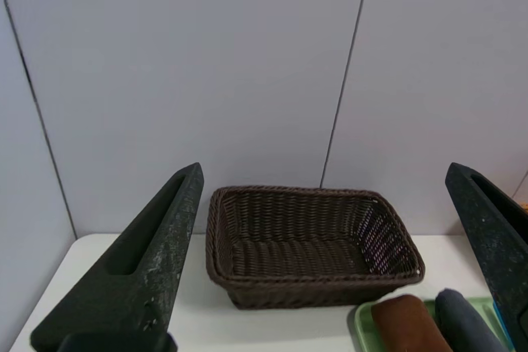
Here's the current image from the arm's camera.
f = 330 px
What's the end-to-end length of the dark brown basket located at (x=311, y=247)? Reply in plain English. In the real world, the longest dimension of the dark brown basket located at (x=311, y=247) is about 11.9 in.
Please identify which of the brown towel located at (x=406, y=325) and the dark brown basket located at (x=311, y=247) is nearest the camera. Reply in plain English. Checking the brown towel located at (x=406, y=325) against the dark brown basket located at (x=311, y=247), the one with less depth is the brown towel.
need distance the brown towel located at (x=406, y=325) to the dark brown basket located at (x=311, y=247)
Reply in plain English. The brown towel located at (x=406, y=325) and the dark brown basket located at (x=311, y=247) sit about 8.3 in from each other.
